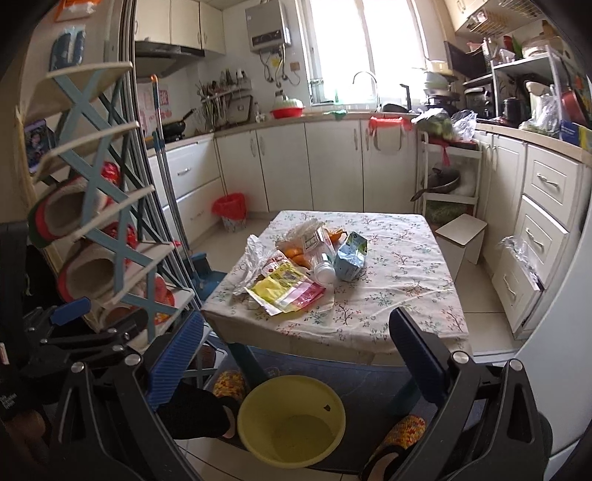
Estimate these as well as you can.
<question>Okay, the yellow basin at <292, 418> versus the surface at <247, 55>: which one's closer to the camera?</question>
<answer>the yellow basin at <292, 418></answer>
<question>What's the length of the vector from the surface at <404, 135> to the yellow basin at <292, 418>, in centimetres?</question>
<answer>153.8 centimetres</answer>
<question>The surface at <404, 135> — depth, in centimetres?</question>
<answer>120.4 centimetres</answer>
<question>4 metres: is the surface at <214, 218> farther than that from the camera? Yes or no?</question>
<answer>no</answer>
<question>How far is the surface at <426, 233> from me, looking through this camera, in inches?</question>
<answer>18.3 inches</answer>
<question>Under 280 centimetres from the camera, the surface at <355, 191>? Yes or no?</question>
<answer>yes</answer>
